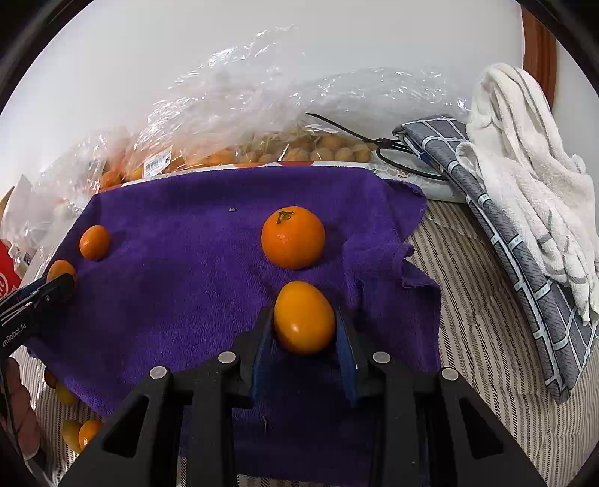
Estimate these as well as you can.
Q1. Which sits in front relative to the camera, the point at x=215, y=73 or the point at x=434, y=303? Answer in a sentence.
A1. Pretty sure it's the point at x=434, y=303.

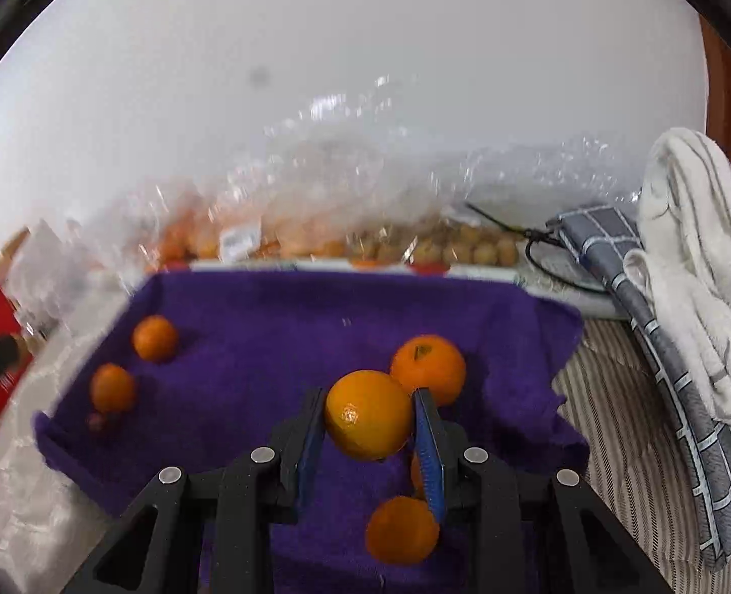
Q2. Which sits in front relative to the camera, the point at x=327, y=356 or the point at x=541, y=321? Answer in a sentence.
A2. Pretty sure it's the point at x=541, y=321.

